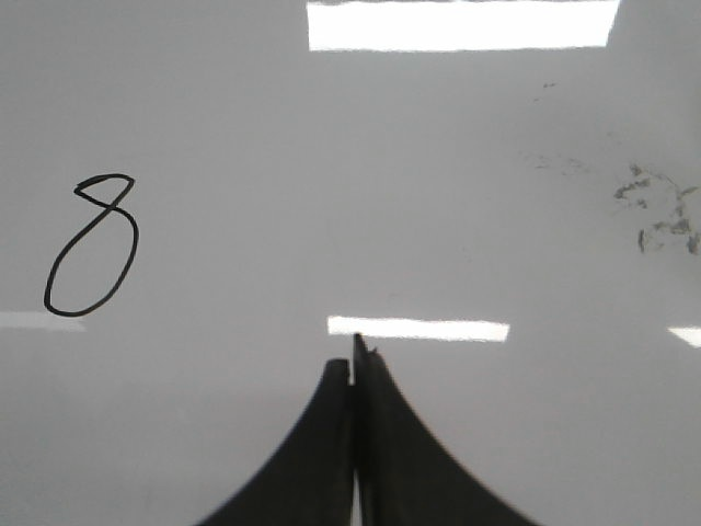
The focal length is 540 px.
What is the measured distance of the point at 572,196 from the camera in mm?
347

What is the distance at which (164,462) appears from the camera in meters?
0.327

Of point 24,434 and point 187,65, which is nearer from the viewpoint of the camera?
point 24,434

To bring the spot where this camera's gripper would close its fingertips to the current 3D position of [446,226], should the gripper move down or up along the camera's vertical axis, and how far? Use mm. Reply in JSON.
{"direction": "up", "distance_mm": 47}

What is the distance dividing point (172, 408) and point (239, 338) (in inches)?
2.27

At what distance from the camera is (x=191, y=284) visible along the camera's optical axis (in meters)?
0.348

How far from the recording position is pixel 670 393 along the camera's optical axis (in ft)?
1.051

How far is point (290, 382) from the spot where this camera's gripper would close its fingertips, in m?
0.225

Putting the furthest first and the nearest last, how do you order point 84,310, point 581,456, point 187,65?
1. point 187,65
2. point 84,310
3. point 581,456

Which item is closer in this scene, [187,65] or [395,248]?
[395,248]

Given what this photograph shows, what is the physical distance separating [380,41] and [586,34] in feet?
0.455

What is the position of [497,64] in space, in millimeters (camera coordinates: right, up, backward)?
(102, 126, -367)

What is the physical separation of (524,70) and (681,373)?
213 mm

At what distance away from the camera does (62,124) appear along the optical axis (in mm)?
373

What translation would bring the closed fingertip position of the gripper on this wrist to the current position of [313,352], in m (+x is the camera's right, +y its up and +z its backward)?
(-0.024, -0.031, -0.219)

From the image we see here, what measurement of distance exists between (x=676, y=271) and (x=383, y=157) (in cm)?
19.4

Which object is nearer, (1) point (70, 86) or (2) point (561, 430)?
(2) point (561, 430)

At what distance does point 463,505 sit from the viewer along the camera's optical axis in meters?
0.064

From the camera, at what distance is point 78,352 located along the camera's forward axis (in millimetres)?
342

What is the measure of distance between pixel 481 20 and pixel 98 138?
27.4cm

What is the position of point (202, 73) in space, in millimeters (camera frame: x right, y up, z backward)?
(-101, 122, -376)

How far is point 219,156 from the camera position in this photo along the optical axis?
0.364 metres

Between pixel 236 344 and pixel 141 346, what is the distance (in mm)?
60

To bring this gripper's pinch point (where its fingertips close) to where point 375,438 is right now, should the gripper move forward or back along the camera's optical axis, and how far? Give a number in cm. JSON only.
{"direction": "back", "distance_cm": 3.5}

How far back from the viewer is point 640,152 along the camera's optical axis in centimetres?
35.0

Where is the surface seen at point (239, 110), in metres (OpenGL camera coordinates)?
(-0.074, 0.096, -0.369)

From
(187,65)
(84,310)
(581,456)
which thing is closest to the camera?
(581,456)
